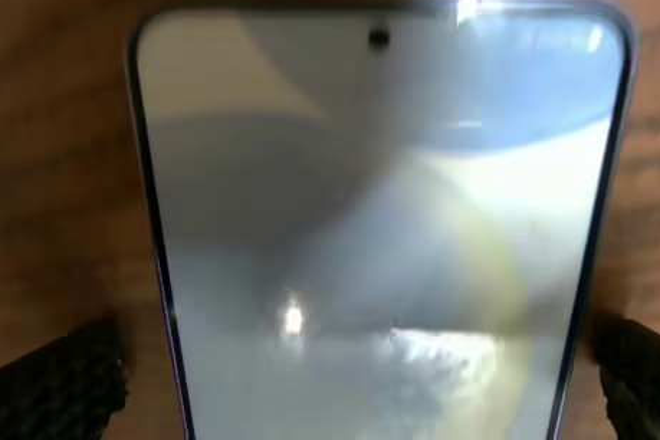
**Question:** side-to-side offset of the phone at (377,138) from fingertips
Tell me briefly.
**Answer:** 6 millimeters to the right or so.

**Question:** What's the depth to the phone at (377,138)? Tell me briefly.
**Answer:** Around 73 millimeters.

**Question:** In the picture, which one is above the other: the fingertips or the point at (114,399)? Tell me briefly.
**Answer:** In the picture, the fingertips are above the point at (114,399).

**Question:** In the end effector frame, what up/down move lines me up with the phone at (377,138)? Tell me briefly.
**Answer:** Estimate: 46 millimeters up.

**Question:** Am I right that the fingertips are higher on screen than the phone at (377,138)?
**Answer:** No.

